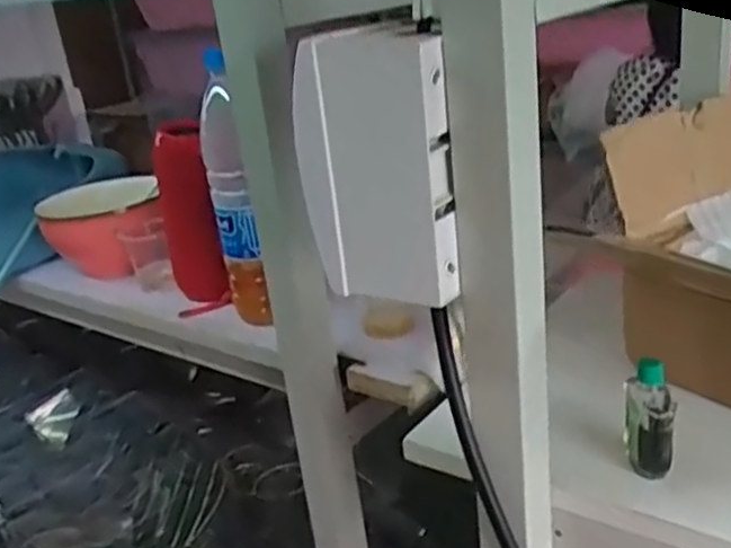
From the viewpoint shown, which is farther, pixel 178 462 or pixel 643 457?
pixel 178 462

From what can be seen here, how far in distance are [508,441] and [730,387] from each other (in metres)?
0.163

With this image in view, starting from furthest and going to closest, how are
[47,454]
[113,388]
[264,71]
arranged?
[113,388]
[47,454]
[264,71]

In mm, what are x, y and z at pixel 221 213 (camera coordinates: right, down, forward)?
(-120, -50, 653)

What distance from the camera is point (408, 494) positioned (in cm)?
91.4

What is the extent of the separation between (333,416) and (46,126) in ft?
3.770

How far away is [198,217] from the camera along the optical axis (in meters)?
0.783

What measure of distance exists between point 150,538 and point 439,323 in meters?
0.453

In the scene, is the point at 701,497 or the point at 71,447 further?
the point at 71,447

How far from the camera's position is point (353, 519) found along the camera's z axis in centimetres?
64.1

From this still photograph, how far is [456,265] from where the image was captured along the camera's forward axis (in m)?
0.382

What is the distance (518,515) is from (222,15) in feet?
1.204

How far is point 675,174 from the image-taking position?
1.804 ft

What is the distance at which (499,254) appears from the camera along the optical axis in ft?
1.206

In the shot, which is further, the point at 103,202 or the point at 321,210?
the point at 103,202

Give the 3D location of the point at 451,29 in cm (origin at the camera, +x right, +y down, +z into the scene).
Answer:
(3.8, -10.8, 34.8)

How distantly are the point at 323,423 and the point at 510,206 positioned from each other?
0.303 metres

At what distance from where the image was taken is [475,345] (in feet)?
1.295

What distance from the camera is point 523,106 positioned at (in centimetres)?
35.1

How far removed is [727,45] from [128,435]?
2.224ft

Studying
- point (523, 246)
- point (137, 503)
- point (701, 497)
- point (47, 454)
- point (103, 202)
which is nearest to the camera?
point (523, 246)

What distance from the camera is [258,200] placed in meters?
0.558

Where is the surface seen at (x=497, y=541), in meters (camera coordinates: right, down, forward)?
(0.072, 0.147, 0.431)
